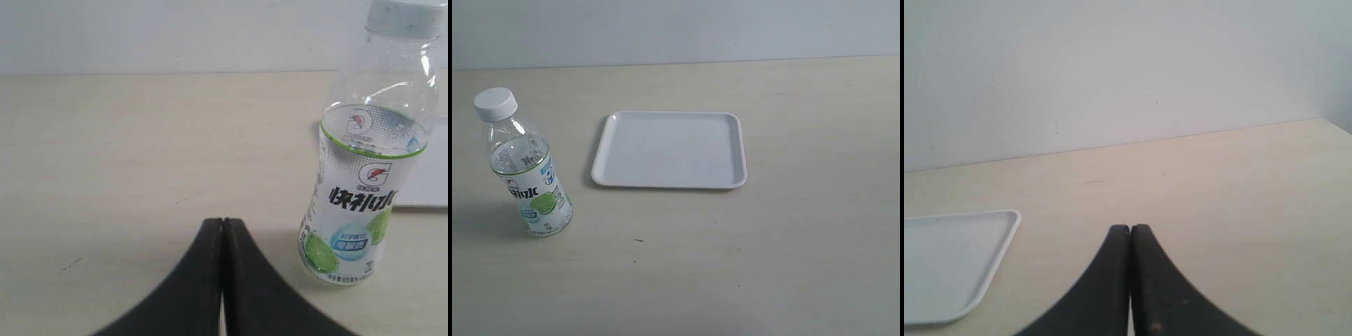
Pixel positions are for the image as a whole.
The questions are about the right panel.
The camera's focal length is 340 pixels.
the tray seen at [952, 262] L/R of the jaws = left
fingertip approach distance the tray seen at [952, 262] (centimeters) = 26.6
